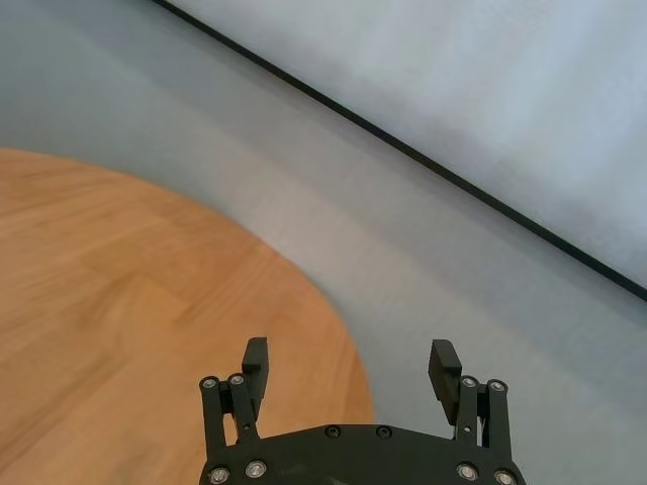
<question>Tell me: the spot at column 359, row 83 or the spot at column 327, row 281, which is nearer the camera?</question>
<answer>The spot at column 359, row 83, by the look of it.</answer>
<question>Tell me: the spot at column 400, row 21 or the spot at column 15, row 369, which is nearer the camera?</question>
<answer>The spot at column 15, row 369, by the look of it.</answer>
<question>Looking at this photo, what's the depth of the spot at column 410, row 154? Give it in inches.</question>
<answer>That's 20.3 inches.</answer>
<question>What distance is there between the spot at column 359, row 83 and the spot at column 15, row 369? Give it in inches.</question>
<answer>They're about 18.9 inches apart.</answer>
